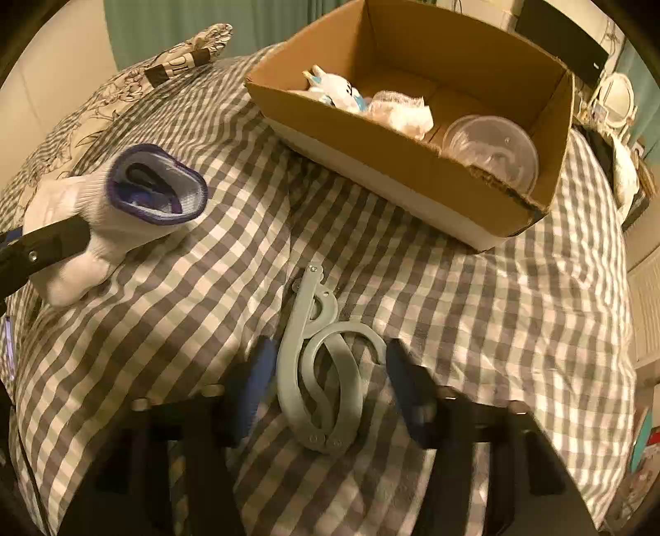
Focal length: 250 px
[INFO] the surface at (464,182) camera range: 112mm
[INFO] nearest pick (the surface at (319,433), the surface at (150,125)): the surface at (319,433)
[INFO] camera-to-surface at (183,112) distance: 262mm
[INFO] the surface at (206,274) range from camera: 150mm
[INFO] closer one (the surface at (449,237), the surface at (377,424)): the surface at (377,424)
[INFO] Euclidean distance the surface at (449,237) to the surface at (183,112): 374mm
